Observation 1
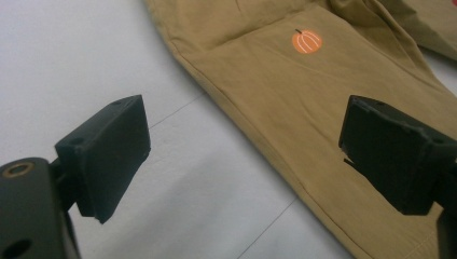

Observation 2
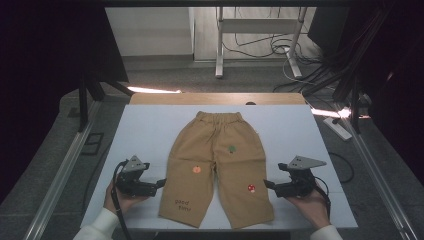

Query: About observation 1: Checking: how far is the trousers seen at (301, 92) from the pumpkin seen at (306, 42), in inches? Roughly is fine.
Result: 2 inches
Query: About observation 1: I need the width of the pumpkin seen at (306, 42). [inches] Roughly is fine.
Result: 1 inch
